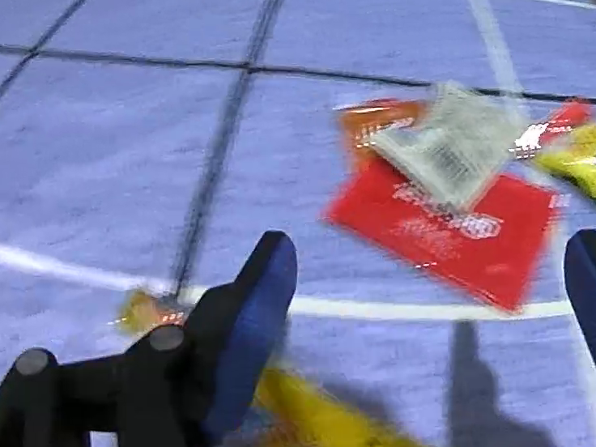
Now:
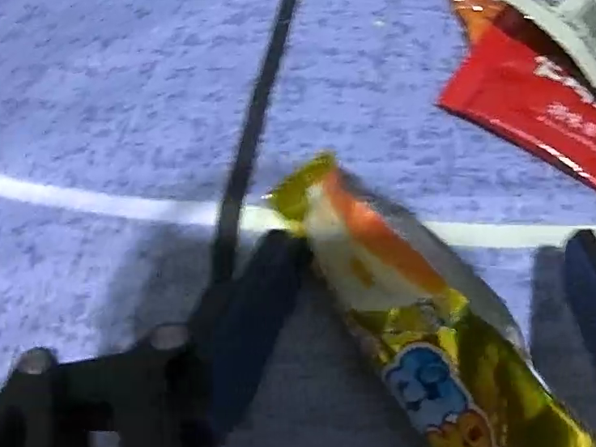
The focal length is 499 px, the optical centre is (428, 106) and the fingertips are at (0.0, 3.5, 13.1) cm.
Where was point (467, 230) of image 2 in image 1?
[340, 305]
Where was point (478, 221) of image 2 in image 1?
[349, 299]
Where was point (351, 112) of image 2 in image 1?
[263, 223]
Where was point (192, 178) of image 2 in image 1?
[154, 263]
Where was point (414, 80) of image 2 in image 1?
[310, 200]
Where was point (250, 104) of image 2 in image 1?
[193, 214]
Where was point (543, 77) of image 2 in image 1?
[399, 199]
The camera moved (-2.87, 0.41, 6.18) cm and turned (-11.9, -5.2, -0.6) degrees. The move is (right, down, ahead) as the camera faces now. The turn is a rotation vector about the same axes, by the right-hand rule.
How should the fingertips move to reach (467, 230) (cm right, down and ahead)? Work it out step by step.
Same point in image 1: (340, 305)
Lens distortion: too large to triangulate
Estimated depth ≈ 13.2 cm
Right of the camera = (x - centre x) · depth / focal length = (467 - 428) · 13.2 / 499 = 1.0 cm
Down from the camera = (y - centre y) · depth / focal length = (230 - 106) · 13.2 / 499 = 3.3 cm
From the fingertips = (right, down, depth) - fingertips = (1.0, 3.3, 13.2) - (0.0, 3.5, 13.1) = (1.0, -0.2, 0.1) cm
If I closed now, would that point be between the fingertips? yes
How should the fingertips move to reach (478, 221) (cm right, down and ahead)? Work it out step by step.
Same point in image 1: (349, 299)
Lens distortion: too large to triangulate
Estimated depth ≈ 13.4 cm
Right of the camera = (x - centre x) · depth / focal length = (478 - 428) · 13.4 / 499 = 1.3 cm
Down from the camera = (y - centre y) · depth / focal length = (221 - 106) · 13.4 / 499 = 3.1 cm
From the fingertips = (right, down, depth) - fingertips = (1.3, 3.1, 13.4) - (0.0, 3.5, 13.1) = (1.3, -0.4, 0.3) cm
If I closed now, would that point be between the fingertips? yes
